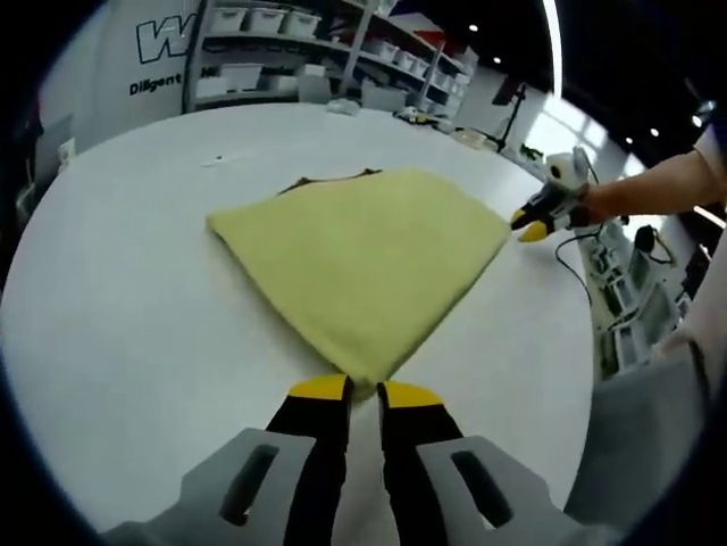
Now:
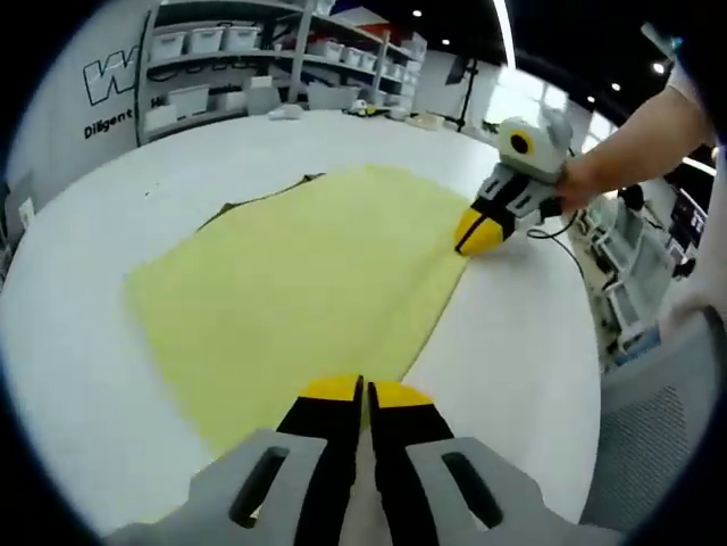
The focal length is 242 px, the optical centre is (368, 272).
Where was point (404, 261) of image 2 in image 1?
[451, 256]
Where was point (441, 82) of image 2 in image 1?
[488, 100]
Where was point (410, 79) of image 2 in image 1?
[457, 91]
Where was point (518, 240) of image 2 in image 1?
[539, 261]
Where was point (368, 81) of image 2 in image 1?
[416, 86]
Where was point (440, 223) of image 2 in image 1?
[478, 234]
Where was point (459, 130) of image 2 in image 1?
[499, 151]
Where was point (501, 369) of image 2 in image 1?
[515, 349]
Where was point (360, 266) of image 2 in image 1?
[419, 253]
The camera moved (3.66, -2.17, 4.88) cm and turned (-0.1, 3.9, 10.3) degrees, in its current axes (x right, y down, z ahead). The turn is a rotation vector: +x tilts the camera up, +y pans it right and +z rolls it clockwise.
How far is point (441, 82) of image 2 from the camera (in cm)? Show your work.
Same point in image 1: (488, 100)
Lens distortion: too large to triangulate
Depth by eye ≈ 370.6 cm
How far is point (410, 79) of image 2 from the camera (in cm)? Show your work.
Same point in image 1: (457, 91)
Lens distortion: too large to triangulate
Depth by eye ≈ 351.0 cm
